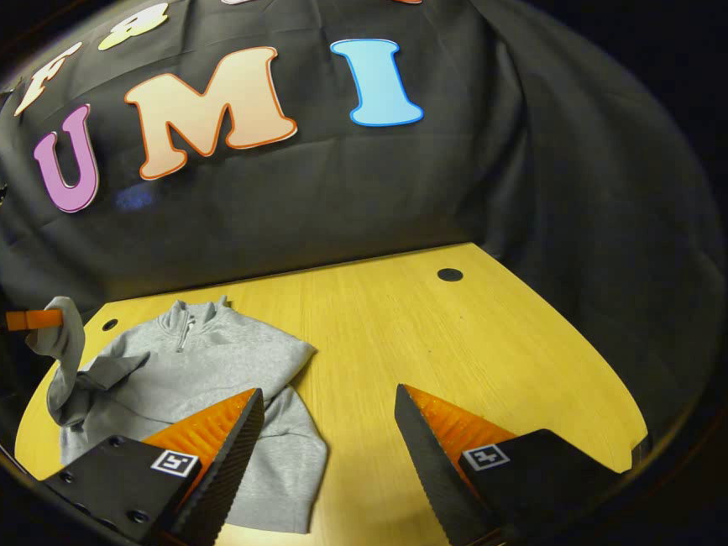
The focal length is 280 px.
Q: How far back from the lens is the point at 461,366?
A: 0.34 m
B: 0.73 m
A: A
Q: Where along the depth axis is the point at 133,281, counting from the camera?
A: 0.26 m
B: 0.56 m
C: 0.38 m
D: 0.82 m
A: B
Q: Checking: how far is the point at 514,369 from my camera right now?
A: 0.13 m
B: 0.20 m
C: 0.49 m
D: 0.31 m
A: D
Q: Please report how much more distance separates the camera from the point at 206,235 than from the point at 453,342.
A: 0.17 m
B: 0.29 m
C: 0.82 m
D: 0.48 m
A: A
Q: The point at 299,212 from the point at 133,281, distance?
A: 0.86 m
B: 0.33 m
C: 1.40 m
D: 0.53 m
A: D
